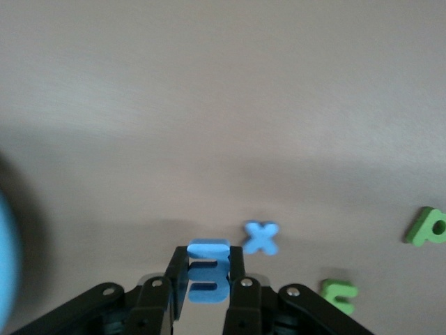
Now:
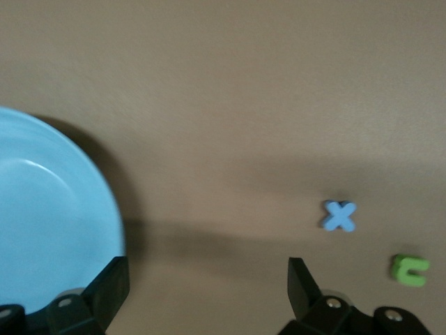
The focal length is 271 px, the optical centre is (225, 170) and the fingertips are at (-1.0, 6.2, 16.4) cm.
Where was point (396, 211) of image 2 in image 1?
[324, 232]
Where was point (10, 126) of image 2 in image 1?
out of view
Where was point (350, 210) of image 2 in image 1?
[272, 231]
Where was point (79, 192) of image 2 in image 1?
out of view
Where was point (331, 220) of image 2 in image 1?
[251, 243]
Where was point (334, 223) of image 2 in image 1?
[255, 246]
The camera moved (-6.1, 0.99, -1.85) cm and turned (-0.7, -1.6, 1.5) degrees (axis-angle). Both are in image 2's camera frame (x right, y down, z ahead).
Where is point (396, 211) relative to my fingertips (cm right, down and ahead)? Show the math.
In image 1: (324, 232)
Lens distortion: small
With the camera's turn undone = (324, 232) rotated by (0.7, 1.6, -1.5) degrees = (334, 226)
Disparity in x = 334 - 396 = -62 px
Pixels from centre = 334 - 225 = 109 px
Depth = (focal length * move right - pixels from centre * move ahead) / disparity = (271 * (-6.1) - 109 * (-1.85)) / (-62) = (-1653.1 - (-201.65)) / (-62) = -1451.45 / (-62) = 23.4 cm
Right of the camera ≈ 15.0 cm
Down from the camera ≈ 3.5 cm
From the fingertips = (right, down, depth) - fingertips = (15.0, 3.5, 23.4) - (-1.0, 6.2, 16.4) = (16.0, -2.7, 7.0) cm
Is that point where the fingertips would close? no
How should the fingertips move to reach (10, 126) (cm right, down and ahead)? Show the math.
In image 1: out of view, so can't triangulate
Depth by eye ≈ 20.5 cm
Right of the camera ≈ -16.4 cm
Down from the camera ≈ -3.4 cm
From the fingertips = (right, down, depth) - fingertips = (-16.4, -3.4, 20.5) - (-1.0, 6.2, 16.4) = (-15.4, -9.6, 4.1) cm
Is that point where the fingertips would close? no
